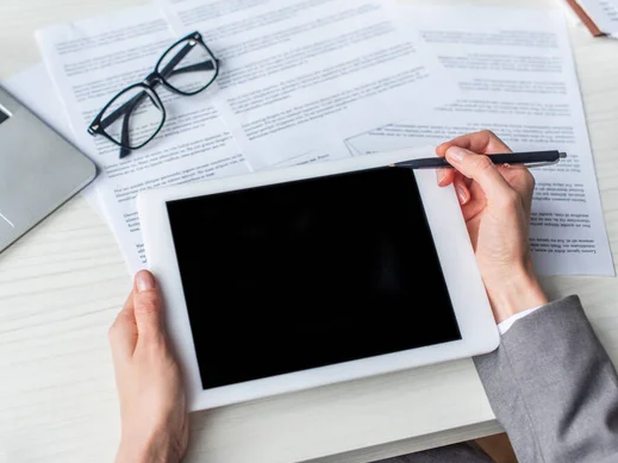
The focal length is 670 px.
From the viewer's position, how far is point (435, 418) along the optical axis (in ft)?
1.99

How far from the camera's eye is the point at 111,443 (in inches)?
23.0

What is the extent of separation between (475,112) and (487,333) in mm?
279

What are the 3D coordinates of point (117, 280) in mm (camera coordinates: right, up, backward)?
(-186, -47, -648)

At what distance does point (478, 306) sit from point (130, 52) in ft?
1.57

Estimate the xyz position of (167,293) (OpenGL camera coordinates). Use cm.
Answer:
(-12, -5, -58)

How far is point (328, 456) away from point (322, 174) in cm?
26

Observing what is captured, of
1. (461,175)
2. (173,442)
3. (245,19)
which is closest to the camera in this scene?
(173,442)

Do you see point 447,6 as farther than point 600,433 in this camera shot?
Yes

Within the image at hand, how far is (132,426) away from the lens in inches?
22.5

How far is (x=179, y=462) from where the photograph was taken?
0.58 meters

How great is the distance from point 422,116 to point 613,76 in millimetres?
244

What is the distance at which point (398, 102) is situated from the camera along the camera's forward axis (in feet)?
2.53

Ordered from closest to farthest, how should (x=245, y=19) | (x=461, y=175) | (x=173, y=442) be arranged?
(x=173, y=442) < (x=461, y=175) < (x=245, y=19)

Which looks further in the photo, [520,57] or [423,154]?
[520,57]

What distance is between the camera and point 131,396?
583 mm

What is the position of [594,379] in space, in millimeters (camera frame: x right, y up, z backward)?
(254, -131, -607)

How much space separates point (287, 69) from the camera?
2.57 ft

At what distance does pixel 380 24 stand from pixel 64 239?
451 millimetres

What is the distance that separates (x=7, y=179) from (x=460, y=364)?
0.48 m

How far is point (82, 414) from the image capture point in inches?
23.4

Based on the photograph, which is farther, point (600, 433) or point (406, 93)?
point (406, 93)

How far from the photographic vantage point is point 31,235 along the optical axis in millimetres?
660
